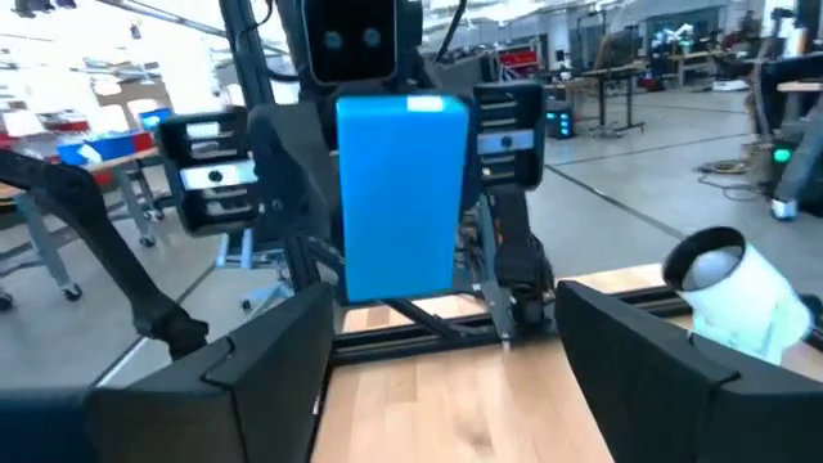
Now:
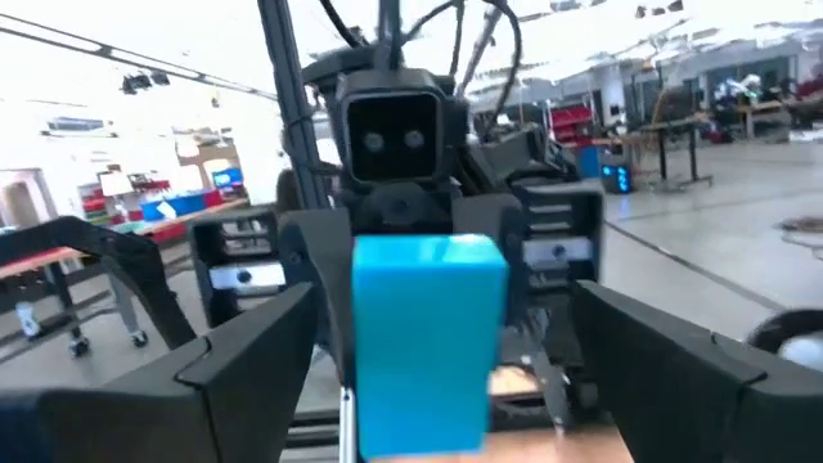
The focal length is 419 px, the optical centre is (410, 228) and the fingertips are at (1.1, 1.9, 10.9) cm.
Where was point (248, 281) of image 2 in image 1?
[219, 180]
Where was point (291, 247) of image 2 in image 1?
[262, 139]
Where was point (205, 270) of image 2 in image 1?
[175, 171]
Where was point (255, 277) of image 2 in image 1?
[225, 176]
